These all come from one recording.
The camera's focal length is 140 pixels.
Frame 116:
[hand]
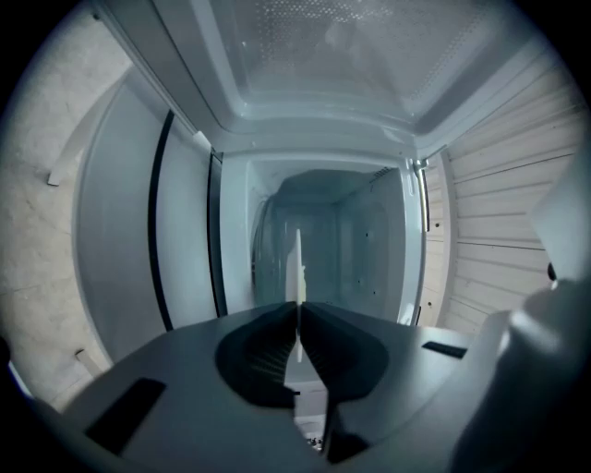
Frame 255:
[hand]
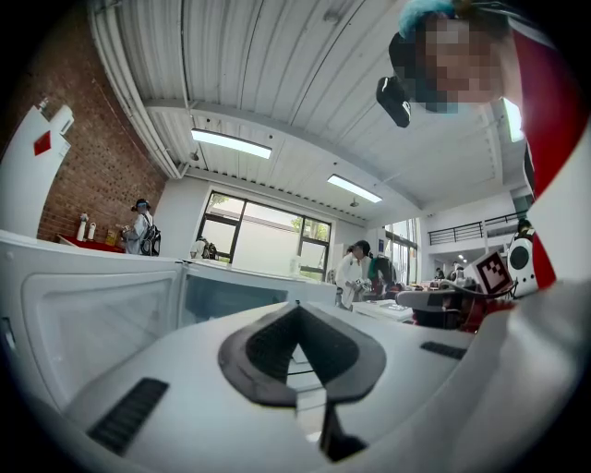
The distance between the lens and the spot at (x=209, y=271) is 0.293m.
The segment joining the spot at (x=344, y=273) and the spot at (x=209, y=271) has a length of 1.505m.
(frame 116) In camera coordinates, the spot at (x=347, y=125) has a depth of 0.103m.
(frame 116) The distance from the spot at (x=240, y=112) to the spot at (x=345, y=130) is 0.093m.
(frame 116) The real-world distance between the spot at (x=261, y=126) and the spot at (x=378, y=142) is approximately 0.116m.
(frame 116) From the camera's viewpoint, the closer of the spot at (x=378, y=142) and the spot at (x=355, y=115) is the spot at (x=355, y=115).
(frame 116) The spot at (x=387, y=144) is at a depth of 0.118m.
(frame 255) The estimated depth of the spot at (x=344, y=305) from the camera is 1.458m.
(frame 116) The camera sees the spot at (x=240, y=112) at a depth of 0.082m.
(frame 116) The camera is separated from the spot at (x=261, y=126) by 0.100m.
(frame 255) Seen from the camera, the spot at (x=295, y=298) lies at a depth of 0.347m.
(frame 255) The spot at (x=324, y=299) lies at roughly 0.350m from the camera.
